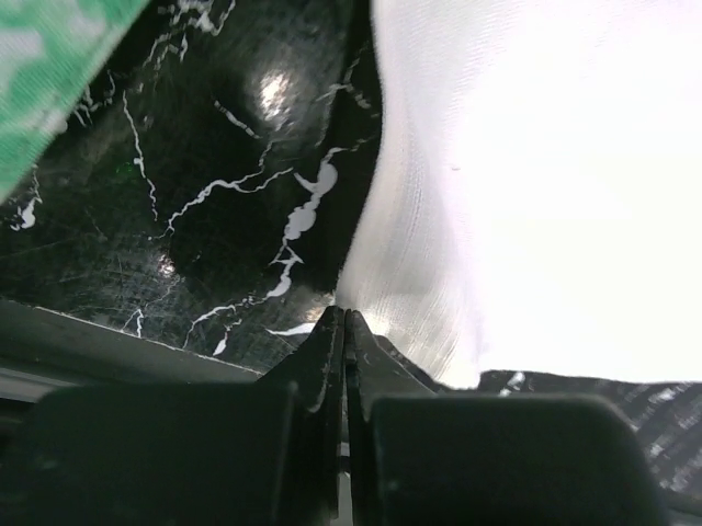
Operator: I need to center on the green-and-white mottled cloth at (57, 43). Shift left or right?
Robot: left
